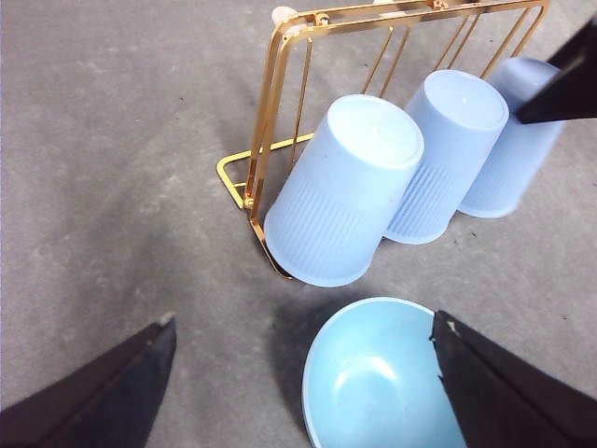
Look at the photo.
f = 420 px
Seen from the camera, the spot at <132, 419> lies at a depth of 98 millimeters.
Between the spot at <118, 118> and the spot at <187, 407>, the one more in the foreground is the spot at <187, 407>.
From the viewpoint of this photo, the spot at <229, 18> is 509 millimeters away.
From where the picture was taken, the spot at <556, 95> is about 271 millimeters away.
